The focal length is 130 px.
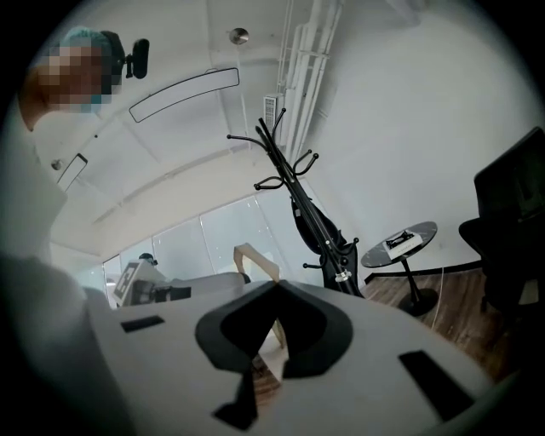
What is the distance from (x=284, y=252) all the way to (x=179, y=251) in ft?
5.91

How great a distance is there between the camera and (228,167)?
2489 mm

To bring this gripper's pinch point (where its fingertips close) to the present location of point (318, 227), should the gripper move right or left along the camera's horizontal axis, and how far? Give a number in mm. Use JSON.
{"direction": "right", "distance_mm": 147}

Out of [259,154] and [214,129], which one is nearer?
[214,129]

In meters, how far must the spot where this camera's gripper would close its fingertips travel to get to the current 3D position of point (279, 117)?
0.66

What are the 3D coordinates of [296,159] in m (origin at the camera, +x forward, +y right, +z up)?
(2.526, 0.438, 1.163)

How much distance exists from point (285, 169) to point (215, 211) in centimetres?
202.0

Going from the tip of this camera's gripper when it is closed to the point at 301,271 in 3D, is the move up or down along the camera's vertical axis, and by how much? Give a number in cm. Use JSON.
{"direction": "down", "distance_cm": 82.2}

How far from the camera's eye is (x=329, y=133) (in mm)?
1830

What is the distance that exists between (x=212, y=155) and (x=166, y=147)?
91.9 cm

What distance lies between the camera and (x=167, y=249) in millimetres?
1840

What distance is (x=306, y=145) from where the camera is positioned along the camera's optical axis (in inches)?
98.71

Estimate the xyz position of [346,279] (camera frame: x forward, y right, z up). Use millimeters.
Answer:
(348, 220, -201)

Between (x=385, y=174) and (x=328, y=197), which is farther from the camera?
(x=328, y=197)

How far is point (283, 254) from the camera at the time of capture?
198.5 cm

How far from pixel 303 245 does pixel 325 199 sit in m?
0.98

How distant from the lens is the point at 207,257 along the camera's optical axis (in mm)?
1876

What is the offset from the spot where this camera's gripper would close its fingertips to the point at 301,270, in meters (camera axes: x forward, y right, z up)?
(1.801, 0.419, -0.809)

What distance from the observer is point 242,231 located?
6.793 feet

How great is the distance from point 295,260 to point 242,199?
1.39m

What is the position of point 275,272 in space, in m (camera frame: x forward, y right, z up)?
(0.107, 0.000, -0.050)

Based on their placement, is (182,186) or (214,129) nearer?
(214,129)

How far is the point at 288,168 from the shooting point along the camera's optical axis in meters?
0.48

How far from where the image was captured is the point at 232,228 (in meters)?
2.07

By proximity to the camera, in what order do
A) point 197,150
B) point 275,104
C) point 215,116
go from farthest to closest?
point 197,150 > point 215,116 > point 275,104

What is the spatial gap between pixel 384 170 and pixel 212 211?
8.664 ft

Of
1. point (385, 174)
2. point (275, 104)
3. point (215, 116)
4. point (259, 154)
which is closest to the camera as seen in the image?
point (385, 174)
